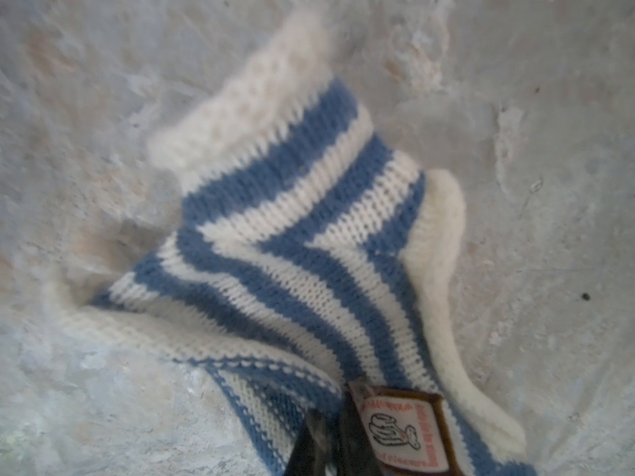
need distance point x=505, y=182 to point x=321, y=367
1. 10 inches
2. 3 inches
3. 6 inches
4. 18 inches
2
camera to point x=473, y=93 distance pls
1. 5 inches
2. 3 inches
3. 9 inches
2
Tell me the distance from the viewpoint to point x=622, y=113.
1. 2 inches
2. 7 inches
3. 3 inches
3
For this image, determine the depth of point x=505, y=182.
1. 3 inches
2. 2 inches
1
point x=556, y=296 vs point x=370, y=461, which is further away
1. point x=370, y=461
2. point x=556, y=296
2
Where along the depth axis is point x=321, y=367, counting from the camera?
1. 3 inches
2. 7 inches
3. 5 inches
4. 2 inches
1
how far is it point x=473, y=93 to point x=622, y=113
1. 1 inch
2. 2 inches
2
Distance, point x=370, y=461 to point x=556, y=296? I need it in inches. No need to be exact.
4 inches.
